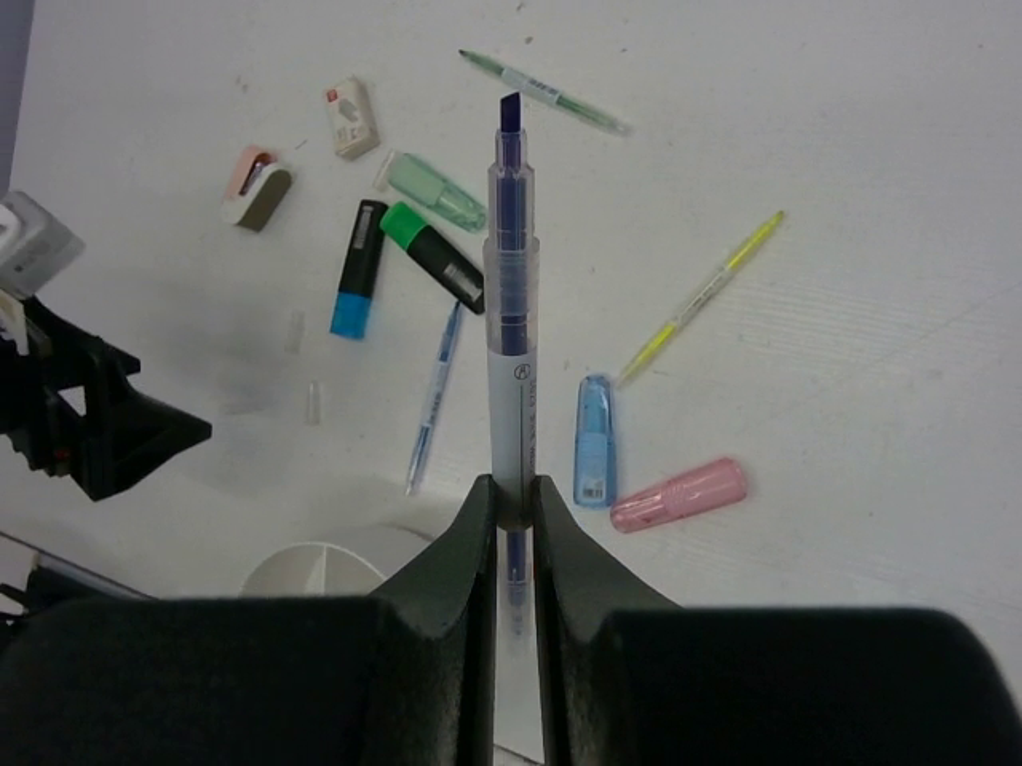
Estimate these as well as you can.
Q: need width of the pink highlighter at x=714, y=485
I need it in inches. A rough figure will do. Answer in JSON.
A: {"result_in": 1}
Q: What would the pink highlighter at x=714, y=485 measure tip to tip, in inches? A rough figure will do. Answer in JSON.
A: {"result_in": 3}
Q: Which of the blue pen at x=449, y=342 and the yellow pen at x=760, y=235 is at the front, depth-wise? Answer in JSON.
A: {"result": "yellow pen"}
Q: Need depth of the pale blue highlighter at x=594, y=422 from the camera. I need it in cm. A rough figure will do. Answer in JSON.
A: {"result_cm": 41}
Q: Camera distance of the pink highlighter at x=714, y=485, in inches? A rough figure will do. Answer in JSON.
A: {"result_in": 15}
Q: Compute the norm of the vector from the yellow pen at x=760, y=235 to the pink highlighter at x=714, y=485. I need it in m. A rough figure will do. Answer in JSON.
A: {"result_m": 0.15}
